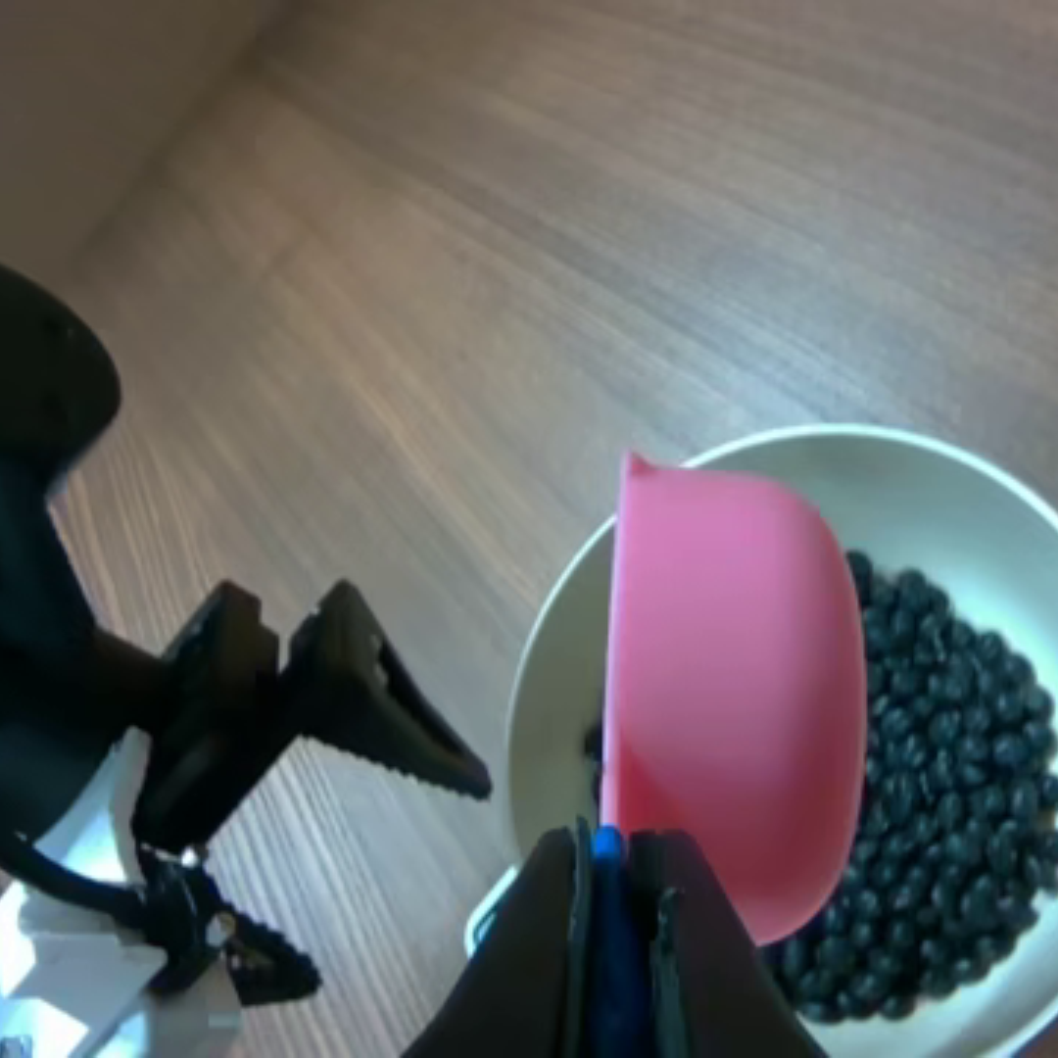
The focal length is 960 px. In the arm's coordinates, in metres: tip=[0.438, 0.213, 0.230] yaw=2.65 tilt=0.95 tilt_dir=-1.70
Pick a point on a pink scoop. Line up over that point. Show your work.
Pink scoop: at (733, 648)
Where the gripper would land: (945, 933)
Gap right in the image: about 0.006 m, after correcting for the viewing angle (in raw pixels, the point is left of the landing spot)
Gap up in the image: about 0.028 m
Image right, in the arm's axes = (cos(yaw), sin(yaw)) = (cos(2.65), sin(2.65)) = (-0.882, 0.472)
Image up, in the arm's axes = (-sin(yaw), cos(yaw)) = (-0.472, -0.882)
Move = gap right * image right + gap up * image up = 0.006 * (-0.882, 0.472) + 0.028 * (-0.472, -0.882) = (-0.019, -0.022) m
Target = tip + move = (0.438, 0.213) + (-0.019, -0.022) = (0.419, 0.191) m
Length of the move = sqrt((-0.019)^2 + (-0.022)^2) = 0.029 m
Lined up before the move (within 0.02 m)? 0.029 >= 0.02, so no
